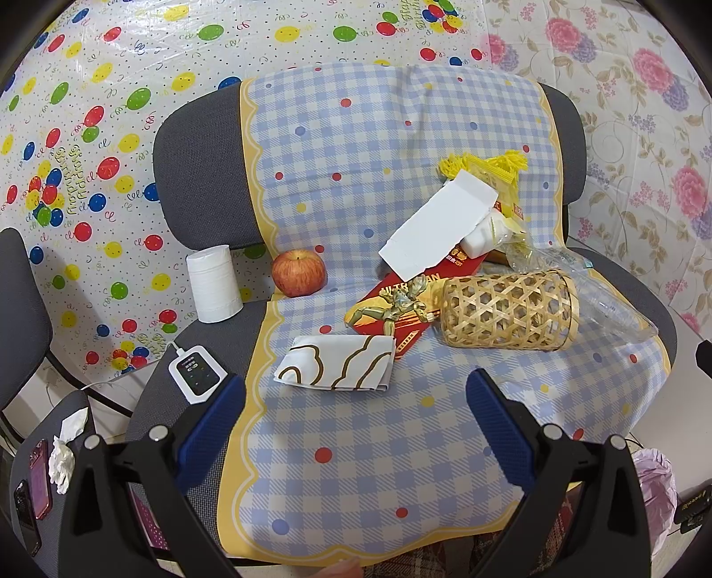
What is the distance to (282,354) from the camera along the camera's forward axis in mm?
322

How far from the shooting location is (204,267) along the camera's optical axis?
1.129 ft

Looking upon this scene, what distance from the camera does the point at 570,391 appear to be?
209 millimetres

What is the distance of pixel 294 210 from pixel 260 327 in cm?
17.7

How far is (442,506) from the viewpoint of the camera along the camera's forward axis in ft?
0.530

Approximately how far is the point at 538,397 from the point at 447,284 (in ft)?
0.487

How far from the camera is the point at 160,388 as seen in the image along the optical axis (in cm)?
27.3

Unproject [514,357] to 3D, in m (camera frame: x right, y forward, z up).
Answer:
(0.169, 0.253, -0.061)

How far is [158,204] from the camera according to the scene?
1.358 feet

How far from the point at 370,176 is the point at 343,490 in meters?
0.376

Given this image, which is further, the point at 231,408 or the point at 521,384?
the point at 521,384

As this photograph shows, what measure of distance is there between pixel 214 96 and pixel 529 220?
23.99 inches

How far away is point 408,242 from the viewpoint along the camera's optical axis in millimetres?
346

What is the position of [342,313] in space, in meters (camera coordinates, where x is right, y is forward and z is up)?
(-0.017, 0.369, -0.017)

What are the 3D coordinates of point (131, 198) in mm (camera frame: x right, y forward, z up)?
(-441, 378, 200)

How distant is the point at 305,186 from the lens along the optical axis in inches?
14.44

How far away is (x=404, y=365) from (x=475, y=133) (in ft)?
1.271

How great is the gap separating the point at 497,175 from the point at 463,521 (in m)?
0.362

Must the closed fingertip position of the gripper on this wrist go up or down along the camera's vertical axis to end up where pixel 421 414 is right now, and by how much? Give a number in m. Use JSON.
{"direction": "down", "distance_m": 0.067}

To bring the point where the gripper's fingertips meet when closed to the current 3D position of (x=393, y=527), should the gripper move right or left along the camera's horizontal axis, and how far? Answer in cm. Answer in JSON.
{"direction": "right", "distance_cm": 2.9}

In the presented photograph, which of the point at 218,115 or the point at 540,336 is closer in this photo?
the point at 540,336

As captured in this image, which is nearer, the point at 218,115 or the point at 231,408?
the point at 231,408

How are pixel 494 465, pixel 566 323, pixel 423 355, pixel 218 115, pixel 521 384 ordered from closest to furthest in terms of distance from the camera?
pixel 494 465, pixel 566 323, pixel 521 384, pixel 423 355, pixel 218 115

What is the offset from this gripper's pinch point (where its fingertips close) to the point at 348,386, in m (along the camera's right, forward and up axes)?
(-0.007, 0.119, -0.046)

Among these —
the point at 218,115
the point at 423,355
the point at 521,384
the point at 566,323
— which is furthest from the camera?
the point at 218,115

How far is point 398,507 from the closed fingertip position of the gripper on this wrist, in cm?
13.5

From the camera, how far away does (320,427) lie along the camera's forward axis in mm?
235
